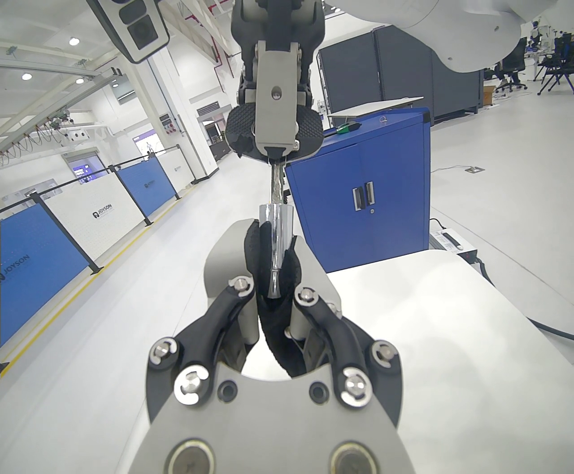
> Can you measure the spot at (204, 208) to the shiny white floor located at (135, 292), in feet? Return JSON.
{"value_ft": 6.4}
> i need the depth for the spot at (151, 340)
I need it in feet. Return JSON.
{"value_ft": 4.6}
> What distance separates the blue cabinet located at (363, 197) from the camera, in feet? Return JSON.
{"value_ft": 3.2}
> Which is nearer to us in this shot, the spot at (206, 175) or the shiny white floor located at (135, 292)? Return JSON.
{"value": "shiny white floor located at (135, 292)"}
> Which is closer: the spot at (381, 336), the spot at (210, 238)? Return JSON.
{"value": "spot at (381, 336)"}
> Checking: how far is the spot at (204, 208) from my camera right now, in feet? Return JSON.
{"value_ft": 12.0}
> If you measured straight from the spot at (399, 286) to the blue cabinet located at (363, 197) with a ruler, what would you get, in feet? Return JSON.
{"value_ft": 2.1}
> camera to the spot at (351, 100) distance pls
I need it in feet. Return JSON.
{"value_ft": 11.8}
